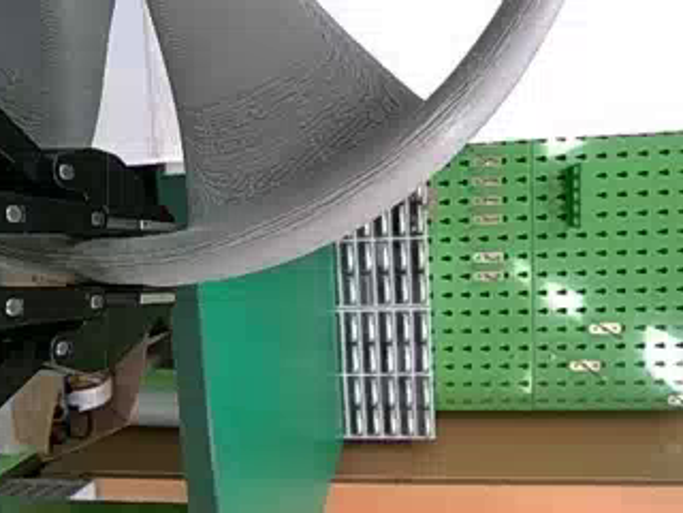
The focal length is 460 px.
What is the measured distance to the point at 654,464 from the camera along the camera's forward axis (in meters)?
0.990

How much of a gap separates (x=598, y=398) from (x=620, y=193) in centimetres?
54.0

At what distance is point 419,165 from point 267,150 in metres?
0.050

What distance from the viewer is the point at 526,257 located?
1.186 meters

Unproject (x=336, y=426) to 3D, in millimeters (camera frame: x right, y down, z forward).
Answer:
(-12, 389, 1053)

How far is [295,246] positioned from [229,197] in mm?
34

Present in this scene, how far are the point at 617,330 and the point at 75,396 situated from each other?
125.5cm

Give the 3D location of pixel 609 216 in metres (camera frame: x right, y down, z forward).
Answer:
(0.682, -0.101, 1.143)

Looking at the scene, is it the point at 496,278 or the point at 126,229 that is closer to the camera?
the point at 126,229

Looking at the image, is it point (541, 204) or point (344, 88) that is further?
point (541, 204)

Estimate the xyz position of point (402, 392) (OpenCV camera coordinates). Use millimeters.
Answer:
(148, 328, 1107)

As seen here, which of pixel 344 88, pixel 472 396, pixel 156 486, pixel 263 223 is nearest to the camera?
pixel 263 223

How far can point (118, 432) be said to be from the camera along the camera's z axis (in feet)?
4.336

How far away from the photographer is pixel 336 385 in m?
1.077

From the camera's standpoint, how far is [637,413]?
1.192 metres

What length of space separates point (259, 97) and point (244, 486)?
0.462 metres

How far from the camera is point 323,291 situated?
3.190 ft

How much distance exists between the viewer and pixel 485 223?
119.6 centimetres

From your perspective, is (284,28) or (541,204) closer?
(284,28)

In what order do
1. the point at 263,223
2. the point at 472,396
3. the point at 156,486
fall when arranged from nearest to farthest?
1. the point at 263,223
2. the point at 156,486
3. the point at 472,396

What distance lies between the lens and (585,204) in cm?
114.9

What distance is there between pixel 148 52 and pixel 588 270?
3.710 feet

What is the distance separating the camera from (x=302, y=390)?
0.758 m
